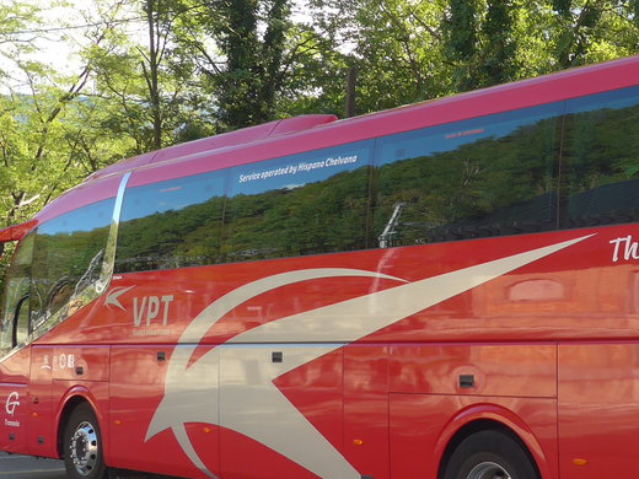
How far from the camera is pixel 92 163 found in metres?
42.2

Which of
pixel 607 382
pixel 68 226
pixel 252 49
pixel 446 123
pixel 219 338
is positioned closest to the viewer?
pixel 607 382

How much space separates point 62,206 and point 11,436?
127 inches

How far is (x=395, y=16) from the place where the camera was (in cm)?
3226

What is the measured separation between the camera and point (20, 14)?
130 ft

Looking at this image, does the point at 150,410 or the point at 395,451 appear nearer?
the point at 395,451

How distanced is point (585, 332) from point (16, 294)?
10.2 metres

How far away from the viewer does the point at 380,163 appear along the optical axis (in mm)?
9969

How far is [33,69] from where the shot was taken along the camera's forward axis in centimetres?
4061

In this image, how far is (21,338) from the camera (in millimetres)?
15887

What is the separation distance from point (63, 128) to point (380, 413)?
33567mm

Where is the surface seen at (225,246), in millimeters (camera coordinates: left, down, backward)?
(941, 66, -11762)

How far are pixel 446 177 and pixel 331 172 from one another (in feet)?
5.37

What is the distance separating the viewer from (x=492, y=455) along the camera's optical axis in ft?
28.3

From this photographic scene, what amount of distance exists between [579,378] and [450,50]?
65.9 feet

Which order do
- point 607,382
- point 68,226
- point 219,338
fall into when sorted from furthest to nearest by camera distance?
1. point 68,226
2. point 219,338
3. point 607,382

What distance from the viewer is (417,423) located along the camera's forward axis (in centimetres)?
930

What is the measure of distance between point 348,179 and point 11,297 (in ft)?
24.6

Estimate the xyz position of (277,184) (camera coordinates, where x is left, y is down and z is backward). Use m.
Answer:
(0.40, -0.54, -11.22)

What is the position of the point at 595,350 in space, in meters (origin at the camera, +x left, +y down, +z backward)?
(-1.94, 0.79, -7.75)

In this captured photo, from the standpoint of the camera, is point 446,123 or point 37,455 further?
point 37,455

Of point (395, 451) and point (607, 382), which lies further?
point (395, 451)

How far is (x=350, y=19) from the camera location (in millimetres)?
31503
